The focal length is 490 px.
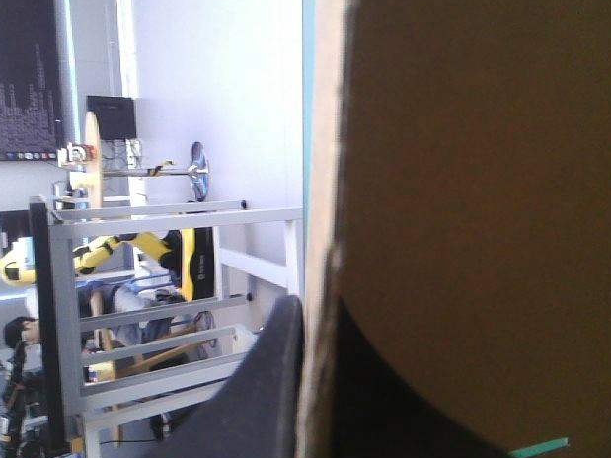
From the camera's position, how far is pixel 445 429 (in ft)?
0.217

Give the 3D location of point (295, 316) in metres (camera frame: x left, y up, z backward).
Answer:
(0.002, -0.019, -0.105)

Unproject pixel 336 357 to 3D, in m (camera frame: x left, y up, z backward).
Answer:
(-0.005, -0.023, -0.088)

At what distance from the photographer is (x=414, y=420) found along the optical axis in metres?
0.068

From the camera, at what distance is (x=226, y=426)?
6.8 centimetres

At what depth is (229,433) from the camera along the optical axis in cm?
6.6

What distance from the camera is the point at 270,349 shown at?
0.298ft

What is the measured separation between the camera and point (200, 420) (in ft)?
0.229

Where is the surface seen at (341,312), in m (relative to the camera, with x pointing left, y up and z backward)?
(-0.008, -0.018, -0.105)

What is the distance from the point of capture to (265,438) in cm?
6.5

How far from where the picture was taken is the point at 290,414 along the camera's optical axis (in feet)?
0.236

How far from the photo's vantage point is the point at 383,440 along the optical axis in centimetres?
6.3
